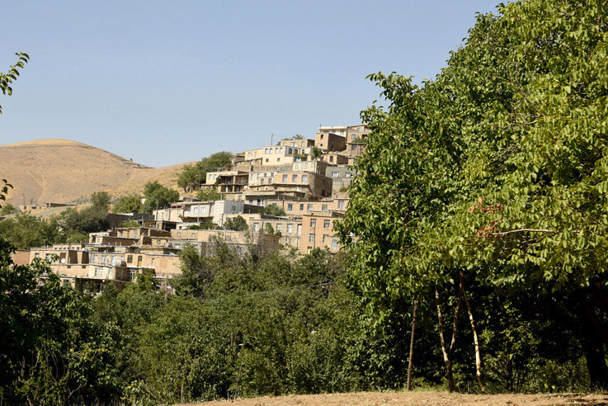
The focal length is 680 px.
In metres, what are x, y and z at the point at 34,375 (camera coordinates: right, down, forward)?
(-6.42, 4.11, 16.09)

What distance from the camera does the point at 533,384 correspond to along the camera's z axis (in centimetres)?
3447

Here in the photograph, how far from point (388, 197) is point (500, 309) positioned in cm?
585

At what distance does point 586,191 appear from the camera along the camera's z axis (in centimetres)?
916

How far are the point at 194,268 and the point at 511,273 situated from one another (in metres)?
61.5

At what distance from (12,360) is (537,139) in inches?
581

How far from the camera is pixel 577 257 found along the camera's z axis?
8867 millimetres

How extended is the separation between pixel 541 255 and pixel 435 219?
5566mm

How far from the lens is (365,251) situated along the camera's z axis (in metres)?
16.6

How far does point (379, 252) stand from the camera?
634 inches

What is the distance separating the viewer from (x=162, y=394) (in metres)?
19.1

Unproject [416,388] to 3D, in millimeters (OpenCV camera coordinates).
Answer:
(3512, 5804, 21570)

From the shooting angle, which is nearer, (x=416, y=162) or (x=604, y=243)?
(x=604, y=243)

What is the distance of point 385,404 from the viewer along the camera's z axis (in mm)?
12794

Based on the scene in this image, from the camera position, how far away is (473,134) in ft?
48.1

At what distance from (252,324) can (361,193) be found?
29736 millimetres

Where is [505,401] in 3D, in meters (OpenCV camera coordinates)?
(3.80, 3.75, 13.05)

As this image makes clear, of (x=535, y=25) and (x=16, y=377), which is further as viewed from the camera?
(x=16, y=377)

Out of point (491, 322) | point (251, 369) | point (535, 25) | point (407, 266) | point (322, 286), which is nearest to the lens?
point (535, 25)

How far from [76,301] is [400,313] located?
13922 millimetres

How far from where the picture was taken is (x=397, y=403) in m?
13.1

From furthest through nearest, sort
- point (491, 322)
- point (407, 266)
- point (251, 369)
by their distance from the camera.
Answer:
point (251, 369) > point (491, 322) > point (407, 266)
